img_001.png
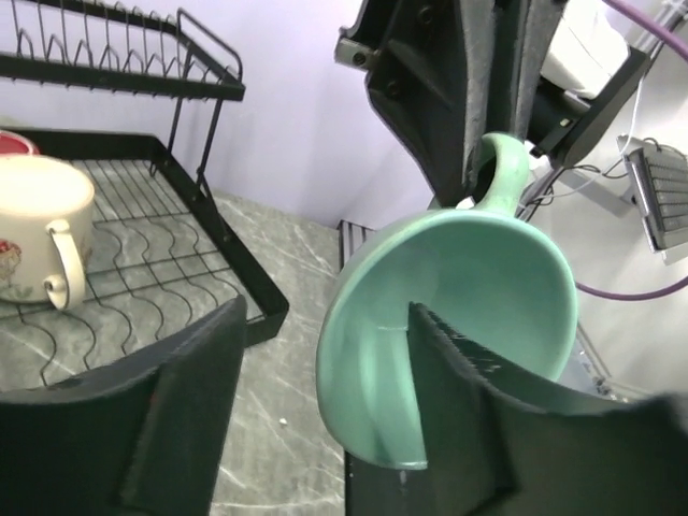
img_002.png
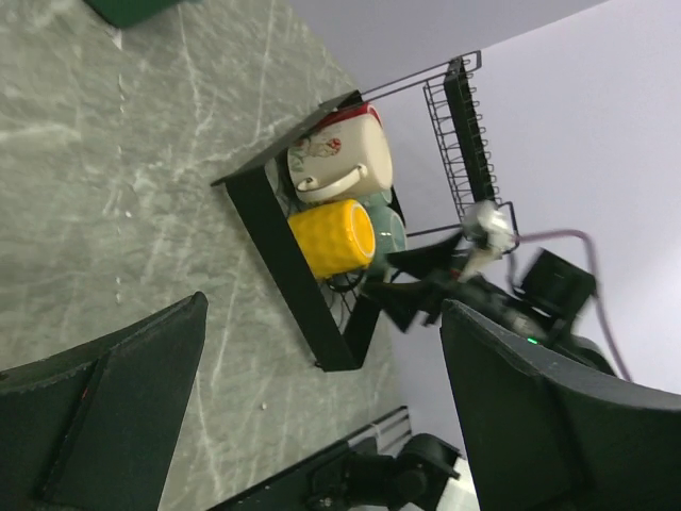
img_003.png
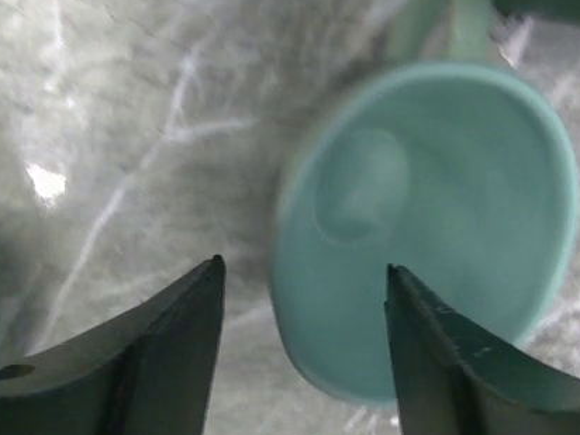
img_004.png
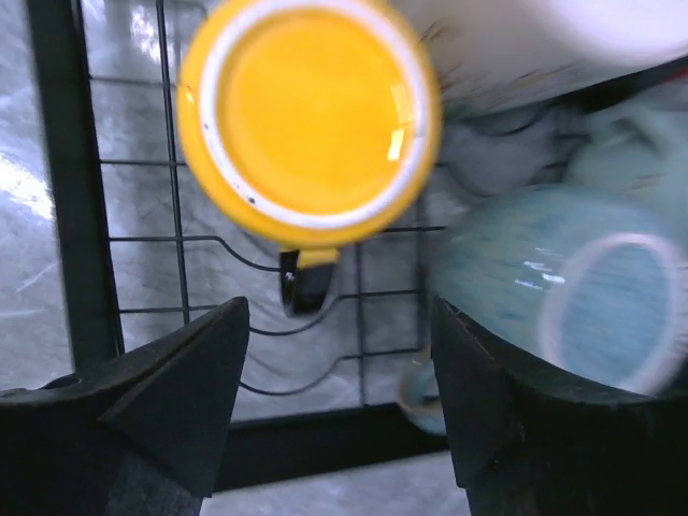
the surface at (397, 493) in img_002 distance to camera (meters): 0.506
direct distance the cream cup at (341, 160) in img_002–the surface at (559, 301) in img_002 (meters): 0.293
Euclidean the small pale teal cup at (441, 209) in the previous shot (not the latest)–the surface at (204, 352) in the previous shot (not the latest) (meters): 0.096
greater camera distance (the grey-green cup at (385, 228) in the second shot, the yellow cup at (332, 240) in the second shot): grey-green cup
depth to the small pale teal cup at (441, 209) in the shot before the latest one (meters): 0.182
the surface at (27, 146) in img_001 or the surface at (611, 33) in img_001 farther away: surface at (27, 146) in img_001
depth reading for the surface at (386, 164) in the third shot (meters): 0.190
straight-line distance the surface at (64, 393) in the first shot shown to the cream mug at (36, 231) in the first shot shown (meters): 0.387
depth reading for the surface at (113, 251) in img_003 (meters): 0.183
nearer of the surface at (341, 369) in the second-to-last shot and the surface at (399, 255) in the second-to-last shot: surface at (341, 369) in the second-to-last shot
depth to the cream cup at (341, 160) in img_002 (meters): 0.515
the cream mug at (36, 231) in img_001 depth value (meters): 0.376
